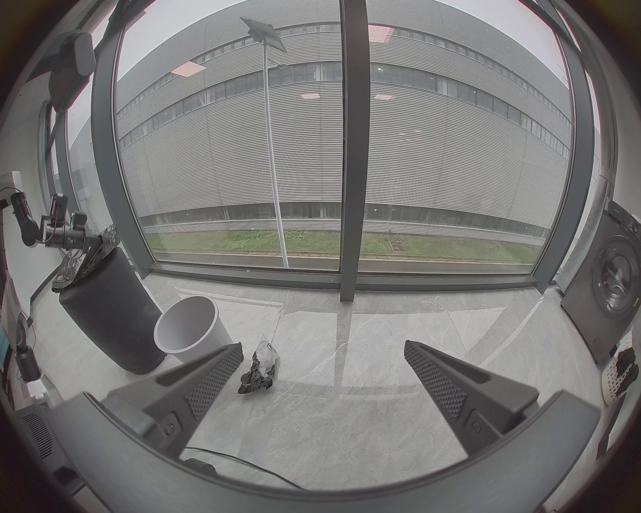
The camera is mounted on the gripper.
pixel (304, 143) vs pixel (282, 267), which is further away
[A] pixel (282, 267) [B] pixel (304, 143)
[A] pixel (282, 267)
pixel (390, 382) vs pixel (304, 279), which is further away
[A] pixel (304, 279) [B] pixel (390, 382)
[A] pixel (304, 279)
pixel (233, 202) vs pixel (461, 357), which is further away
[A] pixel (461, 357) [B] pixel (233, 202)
[B] pixel (233, 202)
